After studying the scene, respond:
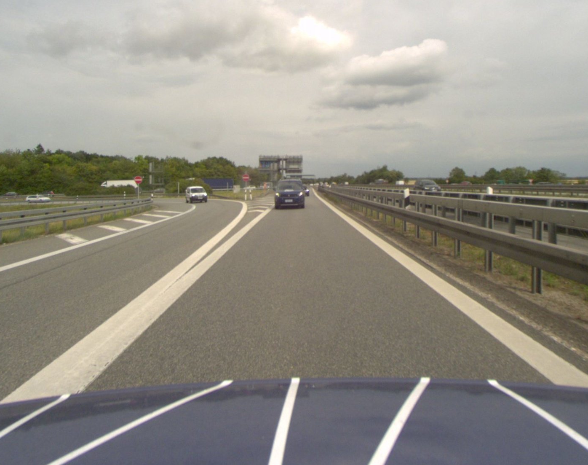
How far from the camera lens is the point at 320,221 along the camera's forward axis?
53.0ft

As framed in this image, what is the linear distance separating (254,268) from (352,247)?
304 cm

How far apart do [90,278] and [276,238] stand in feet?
17.7

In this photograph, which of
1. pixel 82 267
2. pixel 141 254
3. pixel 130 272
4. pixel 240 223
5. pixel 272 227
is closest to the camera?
pixel 130 272

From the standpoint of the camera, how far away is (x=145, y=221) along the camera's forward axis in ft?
64.7

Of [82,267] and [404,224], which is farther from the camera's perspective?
[404,224]

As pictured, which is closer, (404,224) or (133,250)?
(133,250)

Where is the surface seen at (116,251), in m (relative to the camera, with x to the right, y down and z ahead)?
(-4.76, 0.49, 10.37)

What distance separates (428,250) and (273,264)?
12.9 ft

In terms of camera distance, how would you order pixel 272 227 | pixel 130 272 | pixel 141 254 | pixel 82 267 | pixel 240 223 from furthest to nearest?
pixel 240 223 > pixel 272 227 > pixel 141 254 > pixel 82 267 > pixel 130 272

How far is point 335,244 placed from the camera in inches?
398

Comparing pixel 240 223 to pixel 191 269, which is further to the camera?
pixel 240 223

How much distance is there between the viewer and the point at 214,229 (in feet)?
47.2

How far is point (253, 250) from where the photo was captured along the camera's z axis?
972 centimetres

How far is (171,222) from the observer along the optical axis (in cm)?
1837

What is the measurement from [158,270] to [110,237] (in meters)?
6.84

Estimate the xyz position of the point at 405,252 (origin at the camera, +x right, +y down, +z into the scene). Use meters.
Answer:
(2.59, 0.44, 9.08)

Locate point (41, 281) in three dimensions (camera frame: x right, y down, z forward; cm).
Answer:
(-476, 89, 741)

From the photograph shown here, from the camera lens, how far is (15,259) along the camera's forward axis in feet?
32.0

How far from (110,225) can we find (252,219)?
664cm

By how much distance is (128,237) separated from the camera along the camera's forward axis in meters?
13.2

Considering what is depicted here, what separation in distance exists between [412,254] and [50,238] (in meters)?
12.9

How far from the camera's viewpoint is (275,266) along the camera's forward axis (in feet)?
25.6
